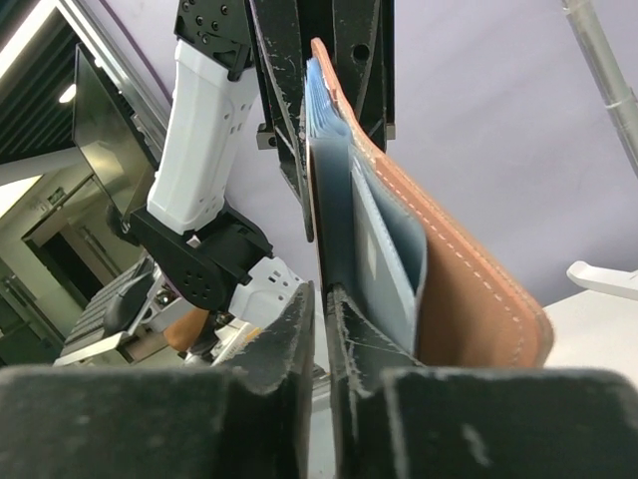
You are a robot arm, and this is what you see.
Q1. Are the camera and the spot at (x=33, y=302) separated by more than 10000 millimeters?
(A) No (B) Yes
A1. A

Q2. Is the spot at (x=263, y=78) farther from the camera than the spot at (x=196, y=138), or is it the other way around?
(A) the spot at (x=263, y=78) (B) the spot at (x=196, y=138)
A2. B

Q3. Does the gap between the lens and the spot at (x=259, y=267) exceed 200 millimeters?
(A) No (B) Yes
A3. B

Q4. Is it the spot at (x=637, y=372) or the spot at (x=333, y=218) that's closer to the camera?
(A) the spot at (x=333, y=218) (B) the spot at (x=637, y=372)
A4. A

Q5. distance camera the spot at (x=524, y=379)
(A) 114 millimeters (B) 34 millimeters (C) 50 millimeters (D) 76 millimeters
A5. B

Q6. Distance of the spot at (x=263, y=78) relative to the spot at (x=333, y=218)?
(A) 70 millimeters (B) 128 millimeters
A6. B

Q7. Estimate, in the real 3D scene, the distance from the spot at (x=33, y=302) to the spot at (x=637, y=372).
(A) 10517 millimeters (B) 5621 millimeters
A7. B

